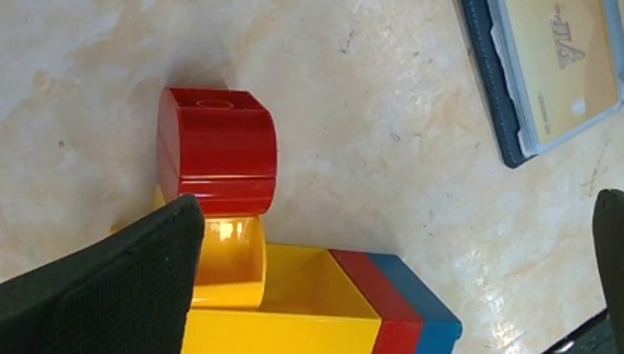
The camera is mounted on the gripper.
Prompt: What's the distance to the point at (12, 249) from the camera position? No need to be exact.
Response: 11 inches

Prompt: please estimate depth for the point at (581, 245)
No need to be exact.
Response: 14 inches

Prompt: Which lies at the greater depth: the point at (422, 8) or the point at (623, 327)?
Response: The point at (422, 8)

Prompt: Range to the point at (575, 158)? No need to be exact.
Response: 14 inches

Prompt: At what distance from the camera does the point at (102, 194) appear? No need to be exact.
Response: 11 inches

